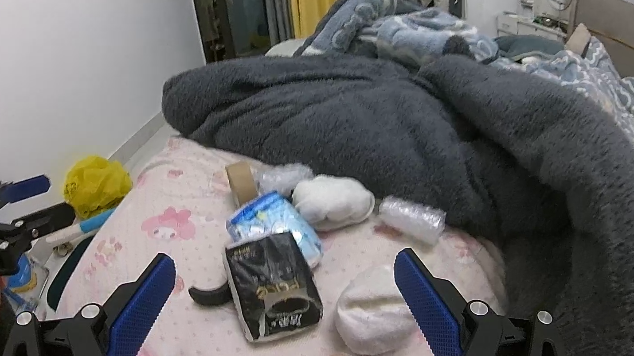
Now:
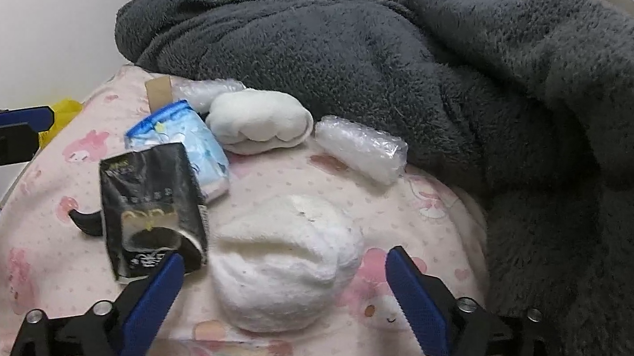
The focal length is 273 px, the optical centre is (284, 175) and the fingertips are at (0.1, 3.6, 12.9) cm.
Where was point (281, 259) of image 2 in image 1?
[392, 306]
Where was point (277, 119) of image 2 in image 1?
[352, 204]
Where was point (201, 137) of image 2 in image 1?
[298, 222]
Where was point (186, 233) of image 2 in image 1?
[311, 299]
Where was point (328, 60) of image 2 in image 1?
[382, 151]
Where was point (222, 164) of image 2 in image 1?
[317, 243]
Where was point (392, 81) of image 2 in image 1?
[432, 165]
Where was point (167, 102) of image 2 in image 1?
[258, 191]
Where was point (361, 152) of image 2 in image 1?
[415, 224]
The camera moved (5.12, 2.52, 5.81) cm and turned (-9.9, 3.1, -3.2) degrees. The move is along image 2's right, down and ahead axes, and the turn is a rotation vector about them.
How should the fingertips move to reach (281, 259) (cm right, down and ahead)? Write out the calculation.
Same point in image 1: (392, 306)
Lens distortion: too large to triangulate
Estimated depth: about 9.1 cm
Right of the camera = (x - centre x) * depth / focal length = (281 - 284) * 9.1 / 273 = -0.1 cm
Down from the camera = (y - centre y) * depth / focal length = (259 - 175) * 9.1 / 273 = 2.8 cm
Offset = (right, down, depth) - fingertips = (-0.1, 2.8, 9.1) - (0.1, 3.6, 12.9) = (-0.2, -0.8, -3.8) cm
Between the fingers? maybe
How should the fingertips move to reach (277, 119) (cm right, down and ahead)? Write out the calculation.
Same point in image 1: (352, 204)
Lens distortion: small
Corrected for the turn = (352, 204) rotated by (9.9, -3.1, 3.2) degrees = (336, 160)
Parallax in x = 336 - 277 = 59 px
Pixels from centre = 336 - 284 = 52 px
Depth = (focal length * move right - pixels from centre * move ahead) / parallax = (273 * 5.12 - 52 * 5.81) / 59 = (1397.76 - 302.12) / 59 = 1095.64 / 59 = 18.6 cm
Right of the camera = (x - centre x) * depth / focal length = (277 - 284) * 18.6 / 273 = -0.5 cm
Down from the camera = (y - centre y) * depth / focal length = (119 - 175) * 18.6 / 273 = -3.8 cm
Offset = (right, down, depth) - fingertips = (-0.5, -3.8, 18.6) - (0.1, 3.6, 12.9) = (-0.6, -7.4, 5.7) cm
Between the fingers? no
